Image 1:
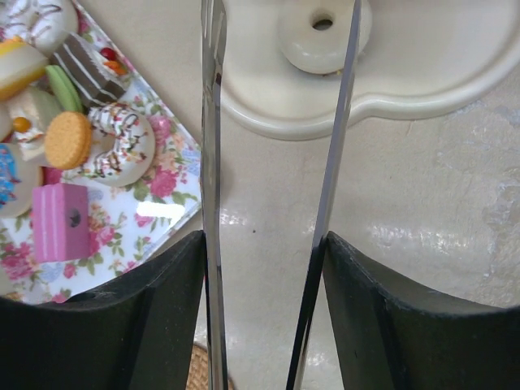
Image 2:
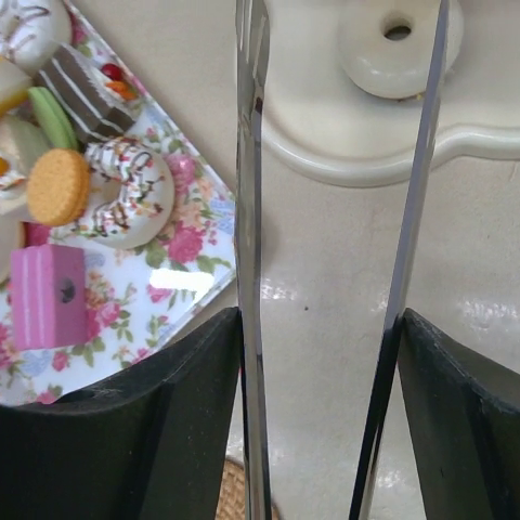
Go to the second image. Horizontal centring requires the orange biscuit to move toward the right.
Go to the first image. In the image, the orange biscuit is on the left.
